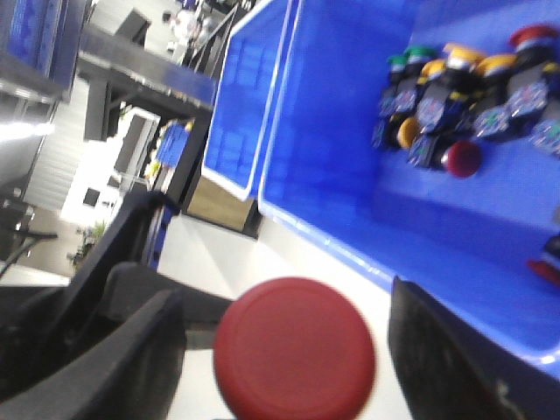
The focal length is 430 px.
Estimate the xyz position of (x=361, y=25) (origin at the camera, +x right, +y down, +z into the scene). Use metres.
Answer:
(0.107, -0.221, 0.551)

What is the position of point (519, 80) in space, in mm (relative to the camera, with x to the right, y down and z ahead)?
(209, -103, 375)

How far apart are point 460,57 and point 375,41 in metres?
0.173

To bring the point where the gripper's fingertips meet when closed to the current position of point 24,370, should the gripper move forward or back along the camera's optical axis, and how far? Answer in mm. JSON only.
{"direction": "forward", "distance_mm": 27}

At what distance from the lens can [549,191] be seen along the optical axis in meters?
0.360

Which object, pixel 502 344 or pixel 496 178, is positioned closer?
pixel 502 344

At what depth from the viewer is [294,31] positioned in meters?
0.527

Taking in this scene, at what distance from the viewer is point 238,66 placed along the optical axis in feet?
3.193

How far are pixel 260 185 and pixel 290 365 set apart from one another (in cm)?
45.2

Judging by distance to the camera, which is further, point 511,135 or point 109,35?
point 109,35

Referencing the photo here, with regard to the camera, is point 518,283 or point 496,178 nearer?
point 518,283

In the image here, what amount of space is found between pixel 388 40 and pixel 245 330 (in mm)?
545

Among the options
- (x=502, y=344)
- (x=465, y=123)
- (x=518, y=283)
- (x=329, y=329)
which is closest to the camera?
(x=329, y=329)

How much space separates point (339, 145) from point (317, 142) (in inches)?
1.29

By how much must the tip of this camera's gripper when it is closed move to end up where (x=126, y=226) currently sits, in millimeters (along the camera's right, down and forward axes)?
(-67, -21, 68)

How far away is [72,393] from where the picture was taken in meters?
0.070

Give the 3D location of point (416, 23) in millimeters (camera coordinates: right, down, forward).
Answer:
(182, -232, 569)

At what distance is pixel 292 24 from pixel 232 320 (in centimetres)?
54.2

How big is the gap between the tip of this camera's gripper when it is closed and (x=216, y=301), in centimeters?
4.4

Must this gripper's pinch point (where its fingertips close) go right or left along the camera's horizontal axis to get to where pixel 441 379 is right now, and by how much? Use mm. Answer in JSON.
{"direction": "right", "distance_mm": 29}

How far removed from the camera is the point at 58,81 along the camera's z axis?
0.838 m

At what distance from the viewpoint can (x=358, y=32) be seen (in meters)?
0.550

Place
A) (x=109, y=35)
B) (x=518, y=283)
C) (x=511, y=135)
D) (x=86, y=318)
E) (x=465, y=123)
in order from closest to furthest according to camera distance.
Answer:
(x=86, y=318)
(x=518, y=283)
(x=511, y=135)
(x=465, y=123)
(x=109, y=35)

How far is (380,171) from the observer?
0.585 m

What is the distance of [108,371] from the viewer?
76 millimetres

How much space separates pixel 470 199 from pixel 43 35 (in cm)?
77.5

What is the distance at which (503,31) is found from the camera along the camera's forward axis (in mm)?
435
